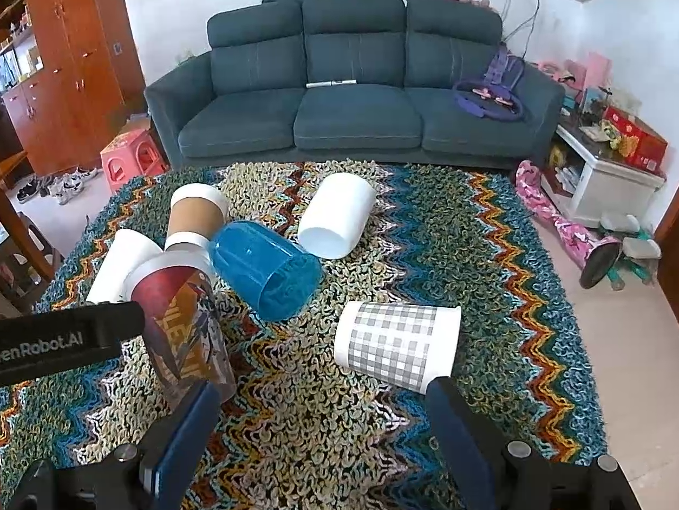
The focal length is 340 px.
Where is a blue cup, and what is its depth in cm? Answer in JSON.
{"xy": [274, 276], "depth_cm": 26.3}
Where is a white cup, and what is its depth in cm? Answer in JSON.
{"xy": [334, 217], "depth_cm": 31.8}
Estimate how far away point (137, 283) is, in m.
0.242
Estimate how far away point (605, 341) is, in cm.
92.3
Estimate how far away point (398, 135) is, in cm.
128.2
